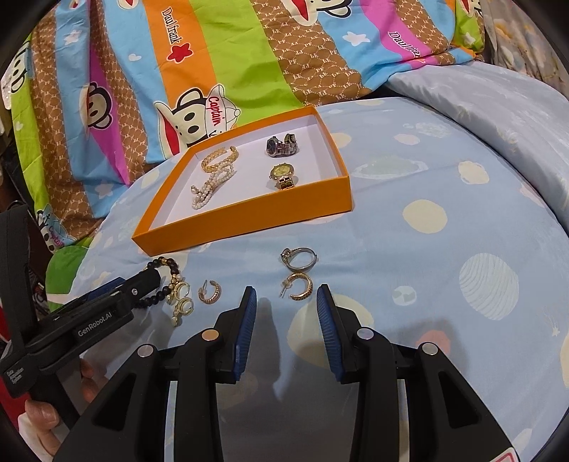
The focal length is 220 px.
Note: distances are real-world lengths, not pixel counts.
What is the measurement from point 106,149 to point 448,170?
0.812 meters

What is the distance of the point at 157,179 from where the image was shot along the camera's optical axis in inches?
14.09

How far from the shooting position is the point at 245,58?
376mm

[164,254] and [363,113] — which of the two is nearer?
[164,254]

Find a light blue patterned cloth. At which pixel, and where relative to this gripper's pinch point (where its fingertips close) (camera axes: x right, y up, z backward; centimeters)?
(426, 267), offset (8.5, 1.9, 1.4)

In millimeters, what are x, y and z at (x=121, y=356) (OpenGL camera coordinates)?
(-150, -107, -137)

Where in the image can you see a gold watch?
(282, 174)

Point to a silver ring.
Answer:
[297,257]

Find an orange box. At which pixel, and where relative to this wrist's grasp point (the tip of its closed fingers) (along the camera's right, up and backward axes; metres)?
(245, 213), offset (-0.031, 0.056, -0.034)

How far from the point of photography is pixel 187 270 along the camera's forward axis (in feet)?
0.582

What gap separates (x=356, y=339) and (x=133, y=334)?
7.39 inches

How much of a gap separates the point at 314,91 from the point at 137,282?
43.8 cm

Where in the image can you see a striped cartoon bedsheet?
(213, 53)

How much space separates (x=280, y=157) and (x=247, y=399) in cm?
24.6

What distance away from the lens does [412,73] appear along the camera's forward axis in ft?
0.958

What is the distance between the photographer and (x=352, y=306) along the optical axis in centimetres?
11.7

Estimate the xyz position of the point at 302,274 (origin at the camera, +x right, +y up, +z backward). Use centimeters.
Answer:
(1.1, -2.3, -14.1)

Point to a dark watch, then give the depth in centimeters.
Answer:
(282, 145), 24.5 centimeters

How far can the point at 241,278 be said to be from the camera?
155 millimetres

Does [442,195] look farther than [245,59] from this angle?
No

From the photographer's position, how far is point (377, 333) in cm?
7.4

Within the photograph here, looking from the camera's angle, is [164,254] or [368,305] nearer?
[368,305]

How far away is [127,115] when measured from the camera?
45.7cm
